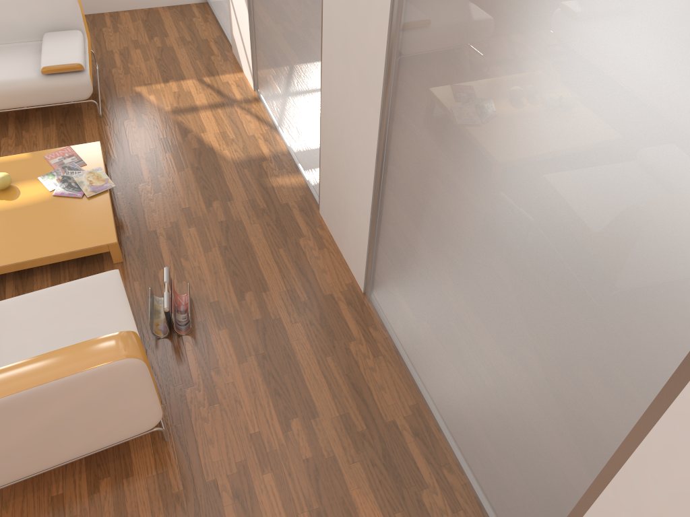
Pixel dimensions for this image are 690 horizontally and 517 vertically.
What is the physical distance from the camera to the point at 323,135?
3.22m

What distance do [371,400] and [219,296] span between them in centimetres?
99

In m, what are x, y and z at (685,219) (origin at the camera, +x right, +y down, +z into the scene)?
(0.67, -0.08, 1.18)

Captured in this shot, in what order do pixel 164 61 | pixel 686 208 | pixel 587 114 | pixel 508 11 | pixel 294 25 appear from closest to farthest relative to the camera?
pixel 686 208 < pixel 587 114 < pixel 508 11 < pixel 294 25 < pixel 164 61

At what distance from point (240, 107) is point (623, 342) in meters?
3.64

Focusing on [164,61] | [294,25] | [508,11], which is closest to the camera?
[508,11]

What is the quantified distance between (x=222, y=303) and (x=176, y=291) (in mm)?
264

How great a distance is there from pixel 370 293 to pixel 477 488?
3.66 ft

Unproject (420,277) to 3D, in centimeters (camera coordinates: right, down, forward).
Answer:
(31, 8, 248)

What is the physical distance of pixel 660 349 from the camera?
1316 mm

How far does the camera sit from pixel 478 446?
7.59 feet

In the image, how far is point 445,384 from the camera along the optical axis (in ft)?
8.13

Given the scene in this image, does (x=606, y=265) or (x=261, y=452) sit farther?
(x=261, y=452)

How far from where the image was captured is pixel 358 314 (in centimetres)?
309

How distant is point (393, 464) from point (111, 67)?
395 centimetres

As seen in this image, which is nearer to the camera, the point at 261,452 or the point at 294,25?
the point at 261,452

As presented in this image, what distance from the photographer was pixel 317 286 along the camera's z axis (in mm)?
3216

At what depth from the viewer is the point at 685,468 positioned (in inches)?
51.1

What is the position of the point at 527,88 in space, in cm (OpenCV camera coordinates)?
(47, -44, 154)

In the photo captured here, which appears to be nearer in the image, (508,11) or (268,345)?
(508,11)

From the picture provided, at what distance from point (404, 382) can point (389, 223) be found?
0.75 meters

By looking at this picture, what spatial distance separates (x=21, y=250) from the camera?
310cm

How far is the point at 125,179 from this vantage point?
381 centimetres
